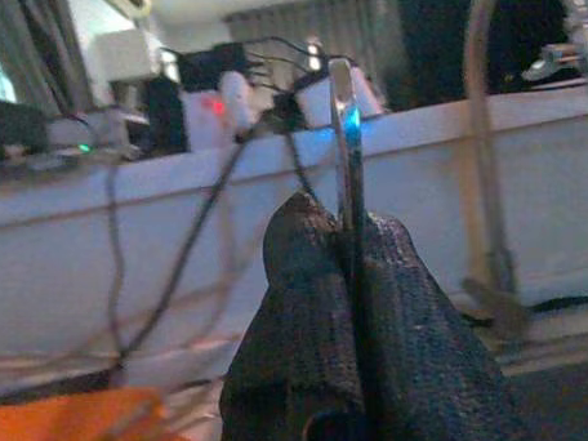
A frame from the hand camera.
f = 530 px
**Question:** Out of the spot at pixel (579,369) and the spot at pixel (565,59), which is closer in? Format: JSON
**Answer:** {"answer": "spot at pixel (565,59)"}

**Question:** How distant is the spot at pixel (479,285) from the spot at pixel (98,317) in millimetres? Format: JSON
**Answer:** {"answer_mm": 362}

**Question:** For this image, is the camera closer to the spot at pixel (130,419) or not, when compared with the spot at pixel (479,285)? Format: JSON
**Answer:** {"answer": true}

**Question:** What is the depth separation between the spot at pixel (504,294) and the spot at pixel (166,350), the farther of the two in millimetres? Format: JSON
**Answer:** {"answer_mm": 73}

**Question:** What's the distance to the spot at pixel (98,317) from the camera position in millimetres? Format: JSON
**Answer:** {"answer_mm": 517}

